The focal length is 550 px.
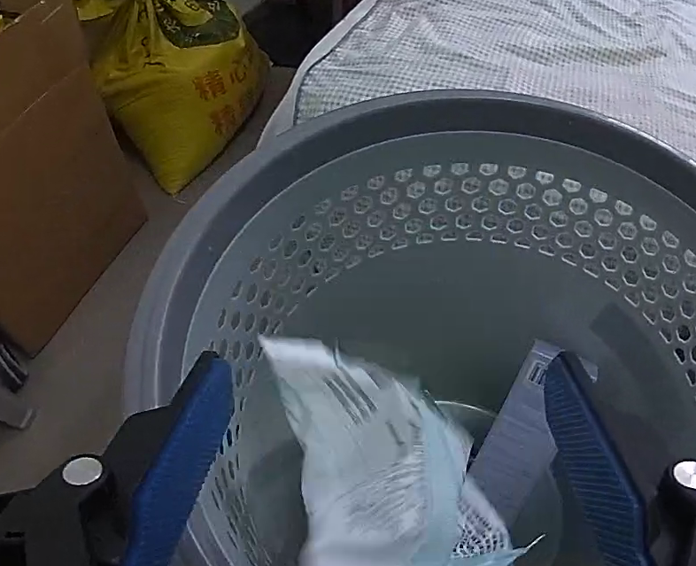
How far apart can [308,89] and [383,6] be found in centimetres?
18.1

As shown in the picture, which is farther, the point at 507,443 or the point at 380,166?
the point at 507,443

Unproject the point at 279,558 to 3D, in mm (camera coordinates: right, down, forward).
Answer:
(-30, 114, 204)

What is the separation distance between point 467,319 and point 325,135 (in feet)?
0.51

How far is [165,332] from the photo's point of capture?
0.16 m

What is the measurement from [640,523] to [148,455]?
0.249ft

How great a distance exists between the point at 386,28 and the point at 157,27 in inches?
28.15

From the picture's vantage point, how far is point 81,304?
1.00m

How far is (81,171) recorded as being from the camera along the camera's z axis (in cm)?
87.5

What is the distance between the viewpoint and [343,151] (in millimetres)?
231

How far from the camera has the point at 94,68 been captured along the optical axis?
3.454ft

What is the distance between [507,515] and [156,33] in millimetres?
1090

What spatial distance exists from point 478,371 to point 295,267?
154mm

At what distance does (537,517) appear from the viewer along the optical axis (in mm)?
336

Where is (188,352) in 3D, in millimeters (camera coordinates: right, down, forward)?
(-54, 24, 178)

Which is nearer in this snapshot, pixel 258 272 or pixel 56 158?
pixel 258 272

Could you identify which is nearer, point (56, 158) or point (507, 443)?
point (507, 443)

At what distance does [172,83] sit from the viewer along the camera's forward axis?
1.03 m

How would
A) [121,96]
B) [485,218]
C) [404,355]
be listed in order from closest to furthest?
[485,218] < [404,355] < [121,96]

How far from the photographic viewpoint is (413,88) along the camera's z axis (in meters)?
0.44

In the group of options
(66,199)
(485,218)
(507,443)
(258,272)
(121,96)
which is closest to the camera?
(258,272)

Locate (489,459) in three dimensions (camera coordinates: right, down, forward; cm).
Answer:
(8.3, 10.7, 30.9)

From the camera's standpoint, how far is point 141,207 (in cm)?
108.3
